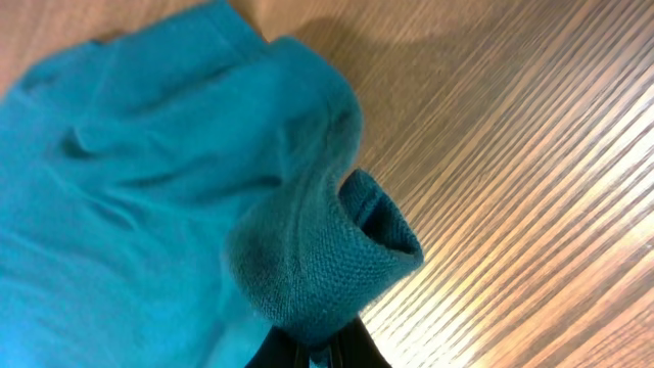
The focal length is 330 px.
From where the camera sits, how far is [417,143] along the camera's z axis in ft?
0.754

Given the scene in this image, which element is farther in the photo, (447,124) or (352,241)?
(447,124)

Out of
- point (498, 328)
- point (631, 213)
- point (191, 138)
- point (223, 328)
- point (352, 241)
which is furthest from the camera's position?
point (223, 328)

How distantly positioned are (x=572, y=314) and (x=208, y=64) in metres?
0.318

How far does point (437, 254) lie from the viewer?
238 millimetres

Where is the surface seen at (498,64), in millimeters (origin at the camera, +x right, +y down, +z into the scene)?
(110, -75, 207)

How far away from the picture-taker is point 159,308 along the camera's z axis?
0.322 metres

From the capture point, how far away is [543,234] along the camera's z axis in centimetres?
21.5

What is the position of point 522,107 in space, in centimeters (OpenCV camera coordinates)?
(12.5, -4.7, 20.7)

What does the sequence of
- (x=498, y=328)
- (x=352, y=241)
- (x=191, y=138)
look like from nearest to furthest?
(x=352, y=241) < (x=498, y=328) < (x=191, y=138)

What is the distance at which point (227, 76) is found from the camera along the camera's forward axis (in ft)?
0.838

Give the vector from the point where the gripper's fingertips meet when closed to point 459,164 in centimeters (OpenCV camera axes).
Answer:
(9.2, -4.8, 12.9)

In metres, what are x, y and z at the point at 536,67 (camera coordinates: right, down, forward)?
(0.131, -0.071, 0.201)

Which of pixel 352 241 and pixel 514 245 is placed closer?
pixel 352 241

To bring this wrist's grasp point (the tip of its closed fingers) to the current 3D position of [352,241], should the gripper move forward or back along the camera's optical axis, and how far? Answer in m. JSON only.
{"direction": "back", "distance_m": 0.018}

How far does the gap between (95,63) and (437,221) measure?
32.2 centimetres

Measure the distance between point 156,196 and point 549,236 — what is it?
30.9 cm

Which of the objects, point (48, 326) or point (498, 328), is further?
point (48, 326)

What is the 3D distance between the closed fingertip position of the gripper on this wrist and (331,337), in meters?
0.028

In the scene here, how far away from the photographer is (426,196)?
0.768 feet

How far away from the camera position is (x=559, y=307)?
0.719 feet

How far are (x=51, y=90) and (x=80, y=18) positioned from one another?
7.3cm

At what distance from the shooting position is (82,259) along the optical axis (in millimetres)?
348

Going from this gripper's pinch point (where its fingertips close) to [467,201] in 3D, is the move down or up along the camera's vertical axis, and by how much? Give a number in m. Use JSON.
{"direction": "up", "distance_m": 0.022}

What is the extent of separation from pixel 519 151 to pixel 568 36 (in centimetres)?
7.2

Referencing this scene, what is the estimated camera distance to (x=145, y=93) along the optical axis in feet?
0.927

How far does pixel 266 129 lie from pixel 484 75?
6.19 inches
